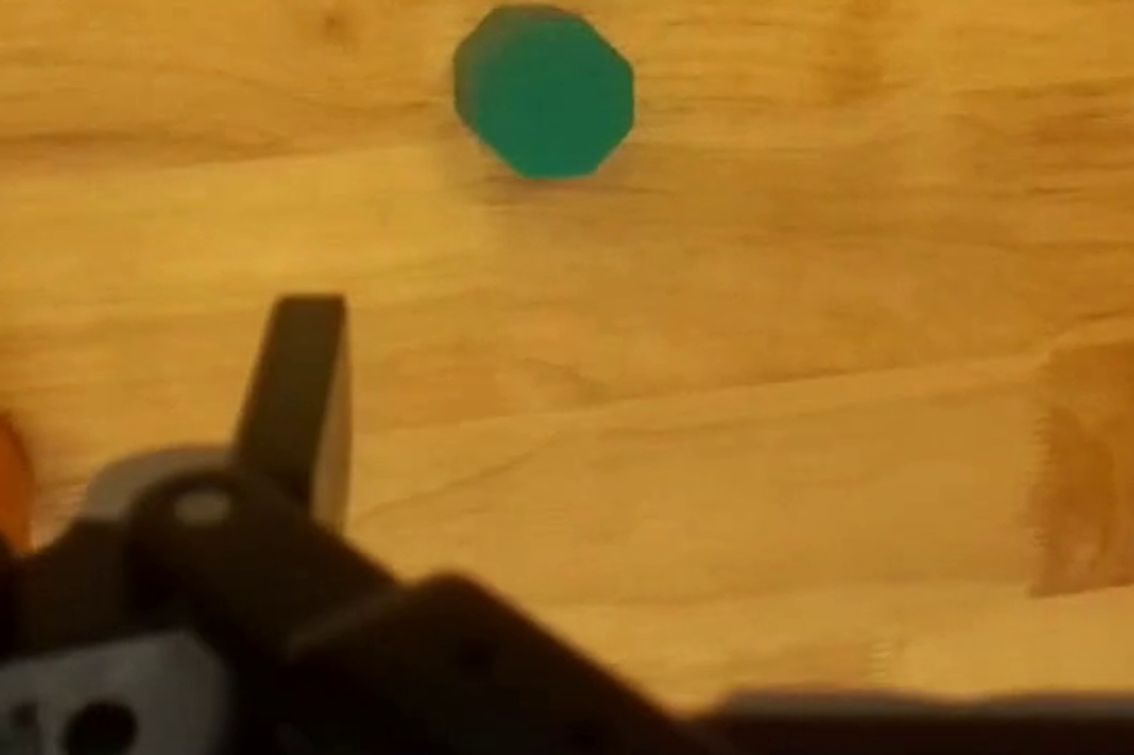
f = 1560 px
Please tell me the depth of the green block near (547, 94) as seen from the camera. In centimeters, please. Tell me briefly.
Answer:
The depth of the green block near (547, 94) is 36.1 cm.
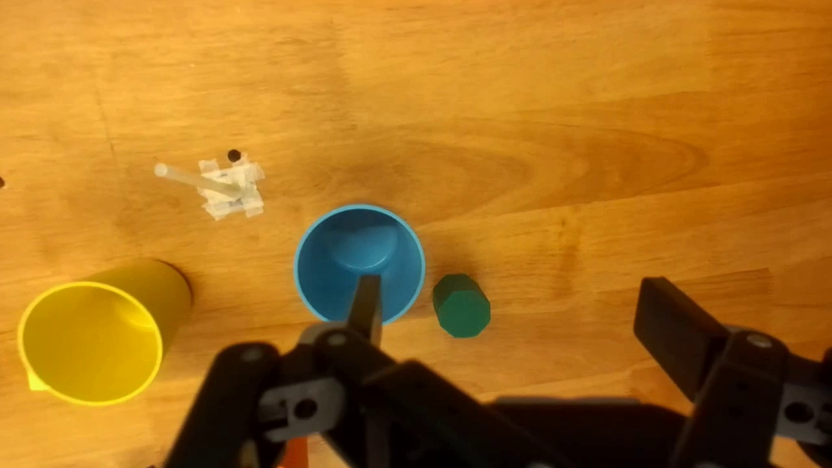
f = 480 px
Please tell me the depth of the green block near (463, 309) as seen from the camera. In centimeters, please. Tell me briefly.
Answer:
The depth of the green block near (463, 309) is 34.2 cm.
